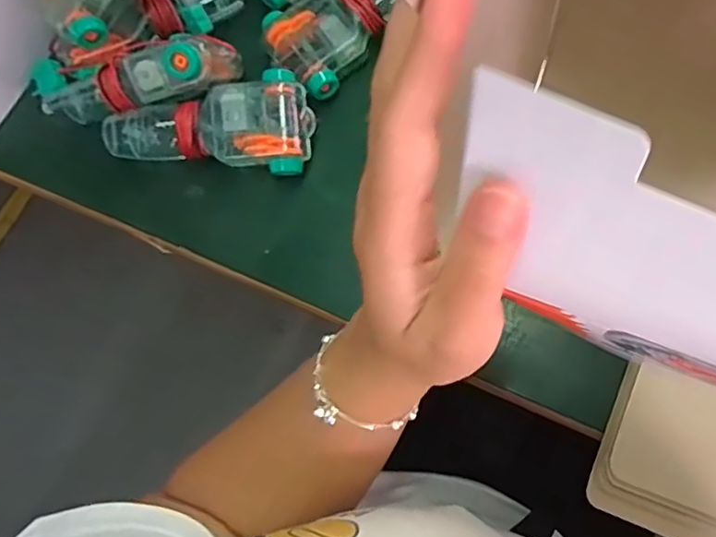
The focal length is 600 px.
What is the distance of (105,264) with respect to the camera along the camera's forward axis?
134.8 cm

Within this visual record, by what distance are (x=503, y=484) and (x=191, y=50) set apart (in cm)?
39.9

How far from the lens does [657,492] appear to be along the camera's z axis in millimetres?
309

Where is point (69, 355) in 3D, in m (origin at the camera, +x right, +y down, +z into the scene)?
(-0.541, 0.174, 1.348)

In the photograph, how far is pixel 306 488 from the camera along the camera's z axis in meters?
0.294

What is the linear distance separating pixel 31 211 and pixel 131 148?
100.3cm

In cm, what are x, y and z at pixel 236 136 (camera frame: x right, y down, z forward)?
(-6.9, -8.3, 40.3)

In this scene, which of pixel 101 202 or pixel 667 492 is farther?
pixel 101 202

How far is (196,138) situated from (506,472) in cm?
35.2

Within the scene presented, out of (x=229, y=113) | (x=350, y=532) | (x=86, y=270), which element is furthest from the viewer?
(x=86, y=270)

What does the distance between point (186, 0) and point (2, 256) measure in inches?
41.48

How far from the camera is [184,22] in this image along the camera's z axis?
1.421ft

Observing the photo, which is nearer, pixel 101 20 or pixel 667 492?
pixel 667 492

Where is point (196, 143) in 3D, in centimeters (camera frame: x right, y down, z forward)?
(-9.2, -7.7, 40.5)

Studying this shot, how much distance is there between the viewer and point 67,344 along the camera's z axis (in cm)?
134.2

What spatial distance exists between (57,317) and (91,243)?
16.0cm

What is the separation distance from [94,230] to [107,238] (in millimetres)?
27

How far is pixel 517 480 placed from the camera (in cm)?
49.1

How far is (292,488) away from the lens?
29.6 centimetres

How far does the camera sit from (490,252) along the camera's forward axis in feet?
0.562

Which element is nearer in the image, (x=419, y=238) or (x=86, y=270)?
(x=419, y=238)

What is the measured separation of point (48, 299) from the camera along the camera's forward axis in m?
1.333

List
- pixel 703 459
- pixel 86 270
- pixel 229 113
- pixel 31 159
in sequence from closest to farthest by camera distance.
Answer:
pixel 703 459 < pixel 229 113 < pixel 31 159 < pixel 86 270
